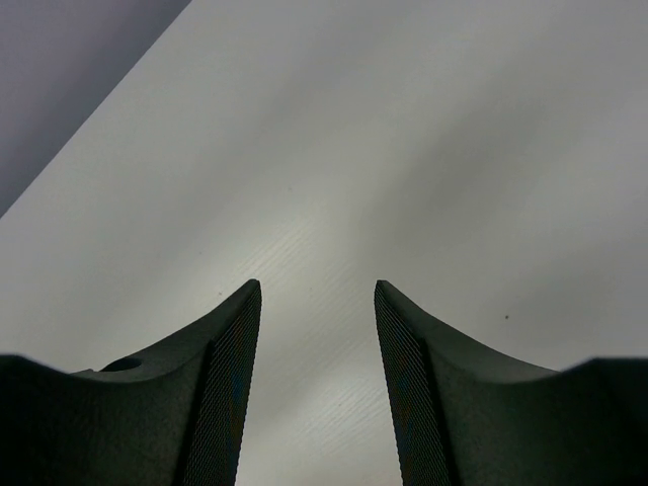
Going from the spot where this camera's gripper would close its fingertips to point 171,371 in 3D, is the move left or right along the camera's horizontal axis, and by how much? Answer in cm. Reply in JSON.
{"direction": "left", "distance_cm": 2.5}

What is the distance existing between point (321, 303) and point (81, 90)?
336mm

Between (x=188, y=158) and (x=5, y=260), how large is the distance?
246 millimetres

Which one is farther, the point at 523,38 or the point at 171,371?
the point at 523,38

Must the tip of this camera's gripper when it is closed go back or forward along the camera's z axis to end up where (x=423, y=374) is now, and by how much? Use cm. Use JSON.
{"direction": "back", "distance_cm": 6.5}

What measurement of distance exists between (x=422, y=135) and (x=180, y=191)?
0.219 metres

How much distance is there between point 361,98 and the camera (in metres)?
0.321

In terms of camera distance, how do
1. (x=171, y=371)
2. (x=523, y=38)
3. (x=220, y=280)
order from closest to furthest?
(x=171, y=371) < (x=523, y=38) < (x=220, y=280)

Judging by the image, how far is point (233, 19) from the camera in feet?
1.177

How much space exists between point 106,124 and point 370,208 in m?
0.281

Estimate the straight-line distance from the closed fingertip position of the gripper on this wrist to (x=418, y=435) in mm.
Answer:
69

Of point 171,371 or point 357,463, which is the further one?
point 357,463

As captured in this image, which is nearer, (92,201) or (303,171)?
(303,171)

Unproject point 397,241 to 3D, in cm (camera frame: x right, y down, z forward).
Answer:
(5.6, -0.3, 30.7)

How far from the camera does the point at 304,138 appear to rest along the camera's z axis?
0.333m

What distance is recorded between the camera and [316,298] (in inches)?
12.71

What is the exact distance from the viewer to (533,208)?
0.924 ft

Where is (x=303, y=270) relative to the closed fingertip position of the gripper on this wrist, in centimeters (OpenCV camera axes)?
(-1.4, 0.3, 17.8)

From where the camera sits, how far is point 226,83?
35.7cm

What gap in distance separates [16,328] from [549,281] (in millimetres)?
503

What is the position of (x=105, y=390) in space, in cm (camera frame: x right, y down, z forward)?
(-2.5, 1.6, 4.4)

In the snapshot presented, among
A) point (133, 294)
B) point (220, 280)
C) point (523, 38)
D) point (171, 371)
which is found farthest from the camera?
point (133, 294)

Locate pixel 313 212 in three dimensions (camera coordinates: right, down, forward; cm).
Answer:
(-1.0, -2.7, 32.7)

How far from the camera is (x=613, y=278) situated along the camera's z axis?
26.6 centimetres

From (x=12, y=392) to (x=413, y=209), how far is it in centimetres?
28.9

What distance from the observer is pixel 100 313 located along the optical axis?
383 mm

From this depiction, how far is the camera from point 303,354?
32.4 cm
